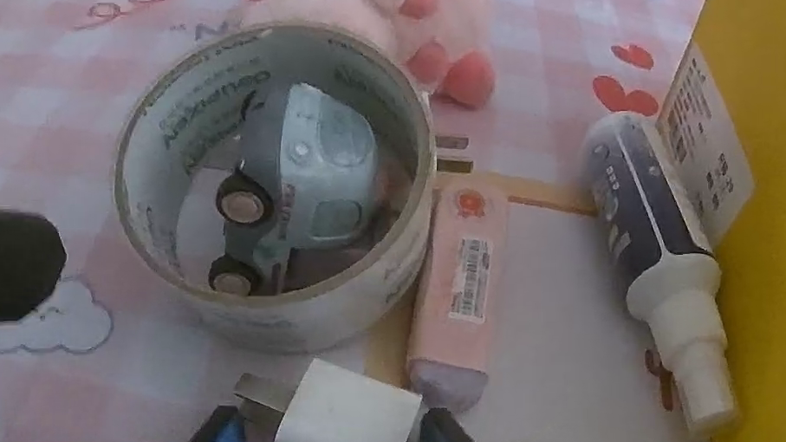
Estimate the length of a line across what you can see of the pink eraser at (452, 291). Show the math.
Physical size ≈ 2.3 cm
Opposite edges: (419, 286), (497, 299)
Apparent size = √((497 - 419)² + (299 - 286)²) = 79 px
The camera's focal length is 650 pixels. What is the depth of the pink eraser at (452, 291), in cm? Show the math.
Distance from the camera = focal length · physical size / apparent size = 650 · 2.3 / 79 = 18.9 cm
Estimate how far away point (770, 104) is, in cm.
16.2
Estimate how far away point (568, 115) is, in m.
0.264
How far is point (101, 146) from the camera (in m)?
0.240
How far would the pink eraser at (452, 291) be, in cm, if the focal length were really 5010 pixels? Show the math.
Distance from the camera = focal length · physical size / apparent size = 5010 · 2.3 / 79 = 145.9 cm
